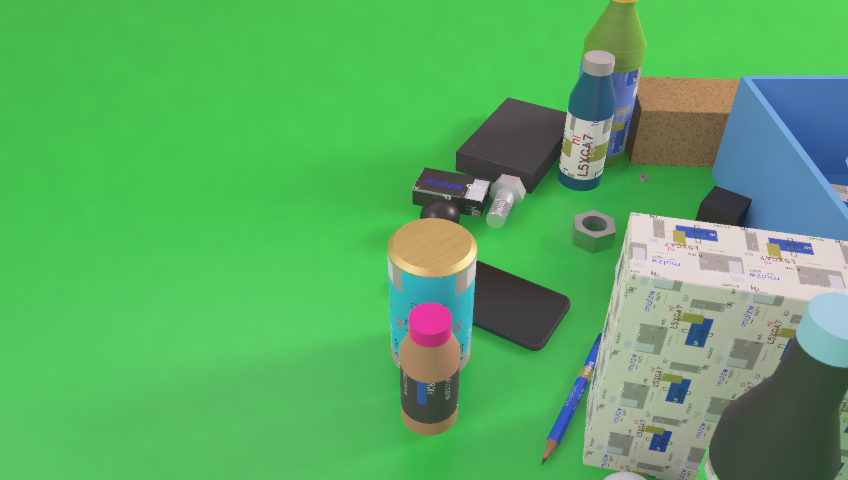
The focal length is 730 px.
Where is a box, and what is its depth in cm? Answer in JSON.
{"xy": [453, 190], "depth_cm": 75.2}
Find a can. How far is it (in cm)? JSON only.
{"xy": [432, 277], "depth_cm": 51.0}
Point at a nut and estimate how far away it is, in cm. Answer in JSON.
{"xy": [593, 231], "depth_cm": 70.4}
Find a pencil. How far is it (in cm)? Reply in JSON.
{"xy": [572, 401], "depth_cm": 56.2}
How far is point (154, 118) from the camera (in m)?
0.906
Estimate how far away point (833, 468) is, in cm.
36.3
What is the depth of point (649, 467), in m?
0.514
